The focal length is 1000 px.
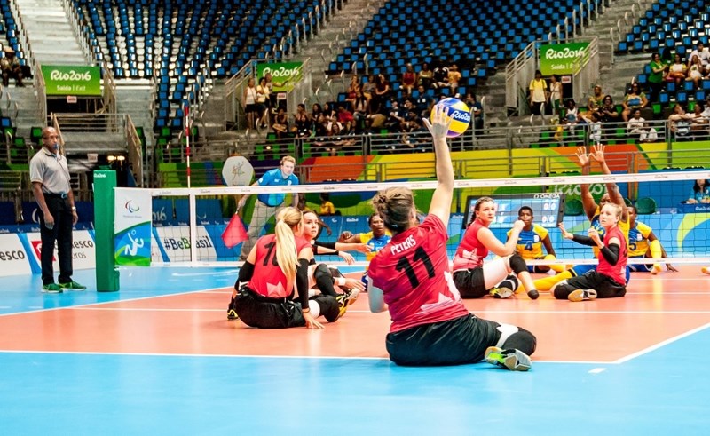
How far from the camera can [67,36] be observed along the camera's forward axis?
30.8 metres

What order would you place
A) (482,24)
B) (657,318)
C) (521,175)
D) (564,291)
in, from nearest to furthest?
1. (657,318)
2. (564,291)
3. (521,175)
4. (482,24)

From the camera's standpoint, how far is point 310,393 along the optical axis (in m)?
5.25

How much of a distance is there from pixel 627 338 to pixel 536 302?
321 centimetres

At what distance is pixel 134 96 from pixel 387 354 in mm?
24130

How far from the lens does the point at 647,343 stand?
6.92m

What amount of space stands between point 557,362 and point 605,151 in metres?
15.6

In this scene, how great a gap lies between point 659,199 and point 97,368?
50.4 feet

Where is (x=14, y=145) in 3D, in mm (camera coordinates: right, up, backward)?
(-8082, 1728, -23844)

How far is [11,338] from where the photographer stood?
8.10 m

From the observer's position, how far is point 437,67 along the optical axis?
1080 inches

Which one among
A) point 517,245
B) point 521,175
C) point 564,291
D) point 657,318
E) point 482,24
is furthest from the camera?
point 482,24

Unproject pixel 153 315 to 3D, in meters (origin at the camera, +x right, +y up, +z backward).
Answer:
(-1.96, -0.95, -9.80)

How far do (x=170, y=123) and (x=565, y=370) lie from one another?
918 inches

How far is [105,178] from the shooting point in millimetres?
13023

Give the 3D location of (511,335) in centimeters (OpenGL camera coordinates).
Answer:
(95, -71, -608)

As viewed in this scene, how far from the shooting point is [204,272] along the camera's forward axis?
16844 millimetres

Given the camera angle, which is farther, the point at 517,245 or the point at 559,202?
the point at 559,202

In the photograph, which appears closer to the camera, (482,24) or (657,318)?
(657,318)

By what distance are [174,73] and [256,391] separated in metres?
25.7

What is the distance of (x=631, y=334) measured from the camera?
24.3ft

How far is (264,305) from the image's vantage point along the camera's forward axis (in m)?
8.27

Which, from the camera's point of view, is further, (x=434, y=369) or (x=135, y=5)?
(x=135, y=5)
